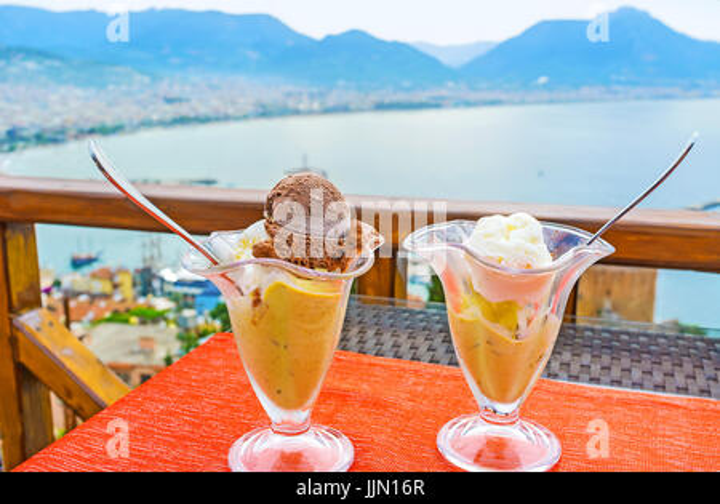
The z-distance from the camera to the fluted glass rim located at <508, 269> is 21.6 inches.
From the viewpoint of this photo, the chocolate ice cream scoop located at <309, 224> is 22.4 inches away.
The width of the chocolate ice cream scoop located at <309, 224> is 2.0 inches.
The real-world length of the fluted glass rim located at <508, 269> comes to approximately 4.9 inches.
